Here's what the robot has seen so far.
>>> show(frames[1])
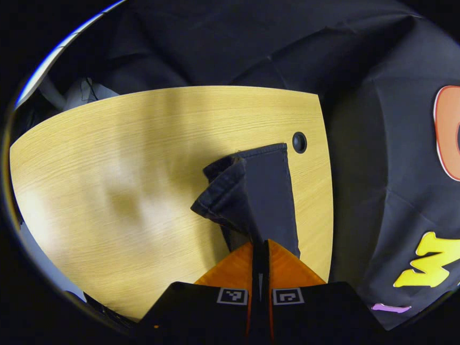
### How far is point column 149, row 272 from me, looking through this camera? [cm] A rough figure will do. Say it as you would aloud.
Twenty-two centimetres

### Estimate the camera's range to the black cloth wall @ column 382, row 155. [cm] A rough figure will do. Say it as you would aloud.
Thirty-one centimetres

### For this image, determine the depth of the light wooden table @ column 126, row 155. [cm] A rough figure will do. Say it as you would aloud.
Twenty-one centimetres

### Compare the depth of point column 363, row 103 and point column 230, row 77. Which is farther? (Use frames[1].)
Point column 230, row 77

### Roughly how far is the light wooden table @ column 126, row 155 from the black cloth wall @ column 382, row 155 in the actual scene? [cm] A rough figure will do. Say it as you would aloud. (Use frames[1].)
Fifty-four centimetres

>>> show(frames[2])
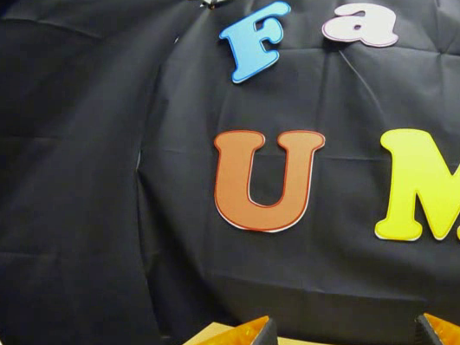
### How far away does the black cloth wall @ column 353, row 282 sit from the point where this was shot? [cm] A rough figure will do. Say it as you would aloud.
Fifty-six centimetres

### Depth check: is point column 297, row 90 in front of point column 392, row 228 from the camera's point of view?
No

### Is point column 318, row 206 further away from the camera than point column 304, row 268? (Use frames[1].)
Yes

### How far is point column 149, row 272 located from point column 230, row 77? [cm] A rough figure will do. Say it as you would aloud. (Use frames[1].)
Seventy-six centimetres

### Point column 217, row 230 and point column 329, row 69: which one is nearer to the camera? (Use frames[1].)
Point column 217, row 230

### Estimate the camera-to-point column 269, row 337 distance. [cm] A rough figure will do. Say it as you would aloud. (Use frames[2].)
Twelve centimetres

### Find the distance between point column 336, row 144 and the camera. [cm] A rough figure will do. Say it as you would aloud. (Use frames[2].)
Sixty-five centimetres

